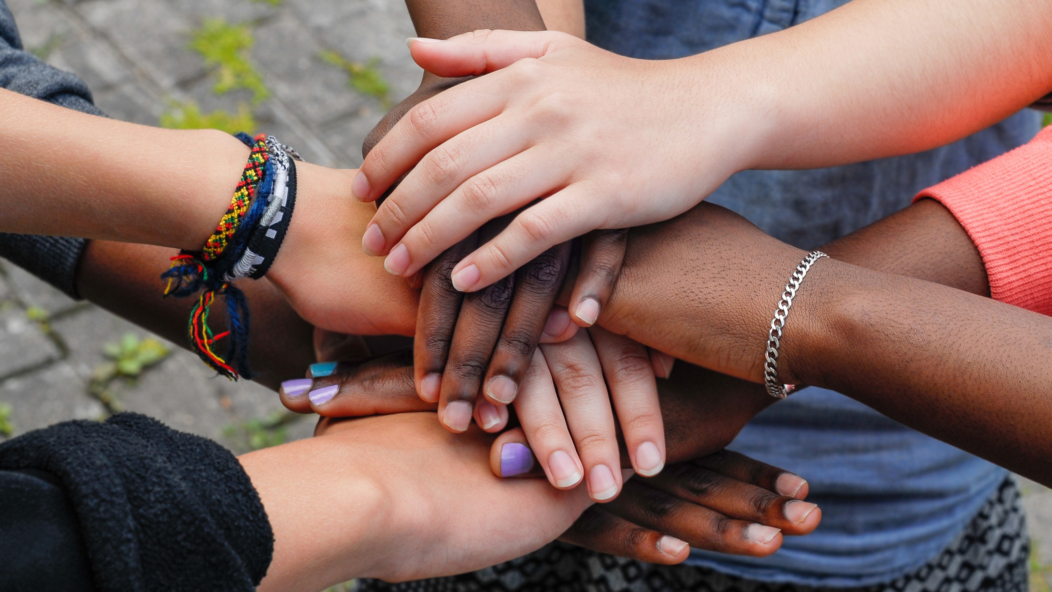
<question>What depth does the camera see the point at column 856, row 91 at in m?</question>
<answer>0.462 metres.</answer>
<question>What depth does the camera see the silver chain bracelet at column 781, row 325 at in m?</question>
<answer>0.439 metres.</answer>
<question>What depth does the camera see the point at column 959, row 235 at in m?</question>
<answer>0.460 metres.</answer>
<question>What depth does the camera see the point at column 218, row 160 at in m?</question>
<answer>0.454 metres.</answer>
